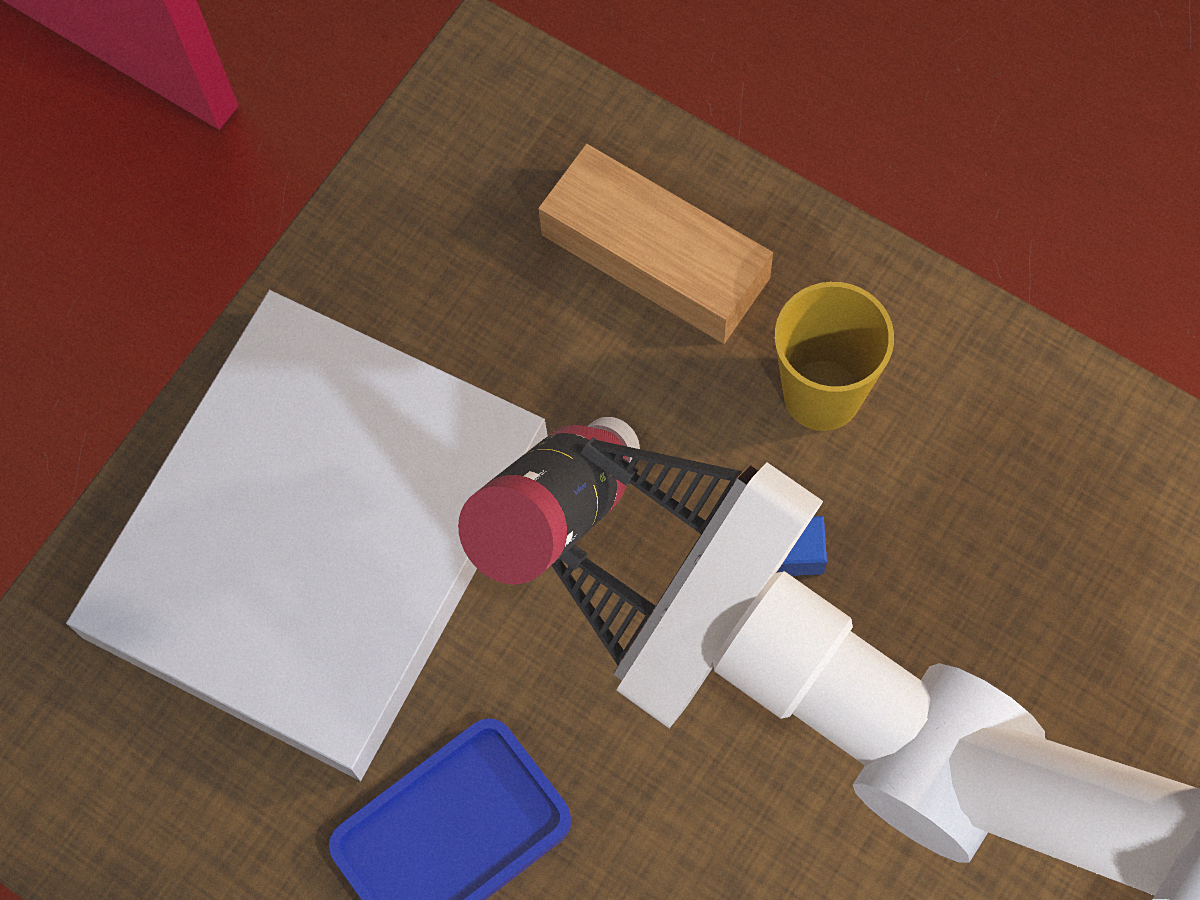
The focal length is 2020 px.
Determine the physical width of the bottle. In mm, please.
45 mm
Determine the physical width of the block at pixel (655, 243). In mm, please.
60 mm
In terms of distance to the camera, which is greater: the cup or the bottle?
the cup
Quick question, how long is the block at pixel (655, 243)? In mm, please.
137 mm
